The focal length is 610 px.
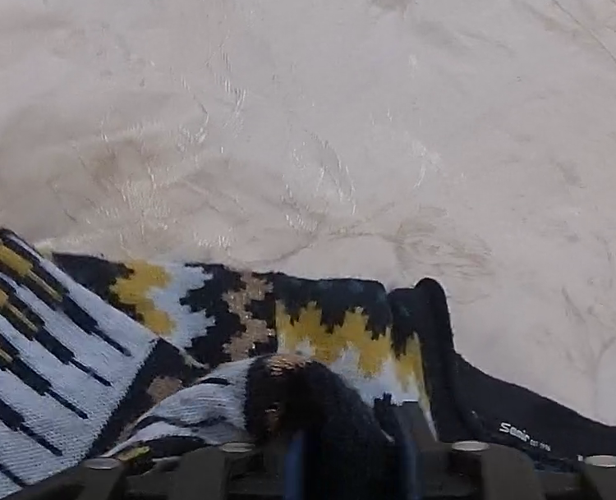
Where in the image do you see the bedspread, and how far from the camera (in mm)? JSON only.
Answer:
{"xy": [198, 19], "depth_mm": 320}

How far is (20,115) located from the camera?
22.3cm

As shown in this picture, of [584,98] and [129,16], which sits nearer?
[129,16]

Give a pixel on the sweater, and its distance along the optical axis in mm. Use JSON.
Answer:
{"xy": [134, 339], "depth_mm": 166}

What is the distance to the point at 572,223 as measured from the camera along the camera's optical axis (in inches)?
16.02

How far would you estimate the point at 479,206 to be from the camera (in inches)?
13.91

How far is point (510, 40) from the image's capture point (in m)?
0.559

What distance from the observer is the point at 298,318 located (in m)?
0.205

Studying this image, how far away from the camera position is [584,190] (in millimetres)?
451

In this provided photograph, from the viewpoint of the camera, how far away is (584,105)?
0.570 meters

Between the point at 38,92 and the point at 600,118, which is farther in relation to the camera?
the point at 600,118

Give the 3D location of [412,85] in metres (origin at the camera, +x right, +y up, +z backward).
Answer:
(0.069, 0.110, -0.398)

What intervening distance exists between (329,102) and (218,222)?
124 millimetres

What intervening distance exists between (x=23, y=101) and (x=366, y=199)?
0.551ft

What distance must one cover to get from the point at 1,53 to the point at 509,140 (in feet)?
1.114

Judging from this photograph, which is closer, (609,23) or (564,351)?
(564,351)

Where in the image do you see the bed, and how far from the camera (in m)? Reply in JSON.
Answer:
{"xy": [280, 59], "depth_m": 0.336}

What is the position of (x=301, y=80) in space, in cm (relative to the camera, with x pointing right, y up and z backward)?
(-0.5, 9.5, -33.5)

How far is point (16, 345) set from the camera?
14.7cm

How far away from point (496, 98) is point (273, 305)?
33.1 cm
